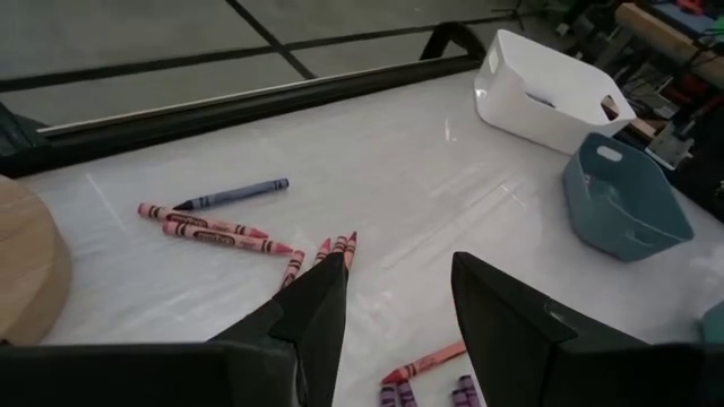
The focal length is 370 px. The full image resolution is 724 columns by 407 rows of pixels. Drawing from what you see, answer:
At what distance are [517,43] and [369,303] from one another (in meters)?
0.463

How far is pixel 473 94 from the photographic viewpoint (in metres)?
0.555

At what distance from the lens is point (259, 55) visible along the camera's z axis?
6.000ft

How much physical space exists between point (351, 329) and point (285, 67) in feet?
5.949

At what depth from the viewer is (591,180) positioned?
495 millimetres

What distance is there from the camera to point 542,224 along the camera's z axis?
15.84 inches

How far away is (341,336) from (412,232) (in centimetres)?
23.8

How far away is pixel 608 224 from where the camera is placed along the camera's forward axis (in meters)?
0.376

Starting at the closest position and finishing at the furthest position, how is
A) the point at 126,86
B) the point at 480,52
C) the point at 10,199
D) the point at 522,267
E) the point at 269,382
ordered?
the point at 269,382, the point at 10,199, the point at 522,267, the point at 480,52, the point at 126,86

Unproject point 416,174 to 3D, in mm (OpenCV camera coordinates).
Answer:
(54, -33, 384)

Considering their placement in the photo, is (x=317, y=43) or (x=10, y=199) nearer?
(x=10, y=199)

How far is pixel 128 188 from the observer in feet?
0.867

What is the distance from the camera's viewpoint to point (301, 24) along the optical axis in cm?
215.2

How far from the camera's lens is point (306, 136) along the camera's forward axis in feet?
1.199

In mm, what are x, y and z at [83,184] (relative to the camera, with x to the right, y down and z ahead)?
(-198, -15, 254)

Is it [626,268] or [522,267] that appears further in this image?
[626,268]

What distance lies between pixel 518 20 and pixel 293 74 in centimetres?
255.7

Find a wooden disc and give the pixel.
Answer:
(23, 260)
